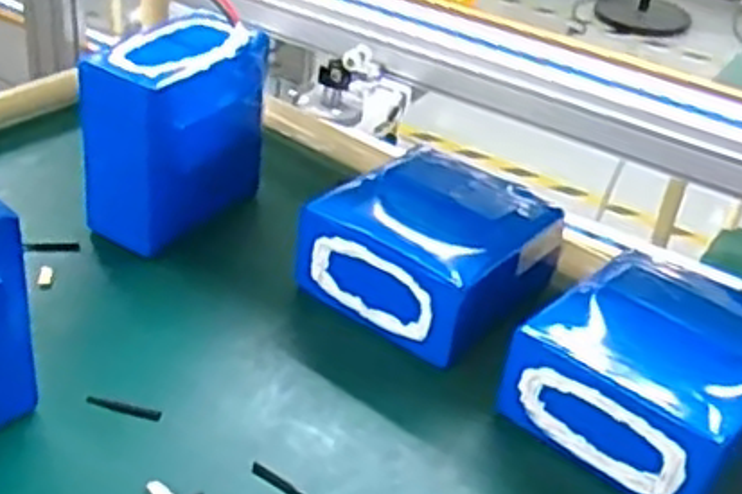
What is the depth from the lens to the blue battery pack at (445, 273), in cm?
77.3
